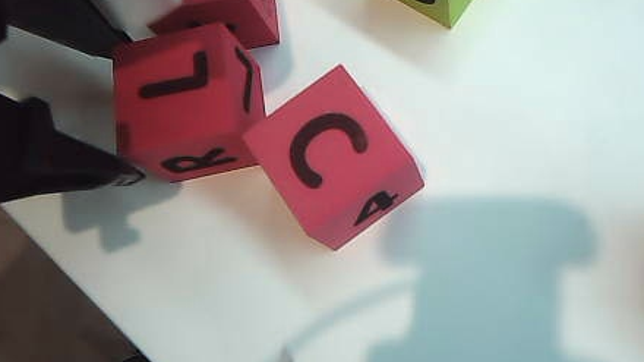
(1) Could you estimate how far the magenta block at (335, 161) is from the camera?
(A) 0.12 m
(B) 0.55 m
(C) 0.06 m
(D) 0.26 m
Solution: D
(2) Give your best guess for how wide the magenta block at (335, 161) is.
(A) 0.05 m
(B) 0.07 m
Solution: A
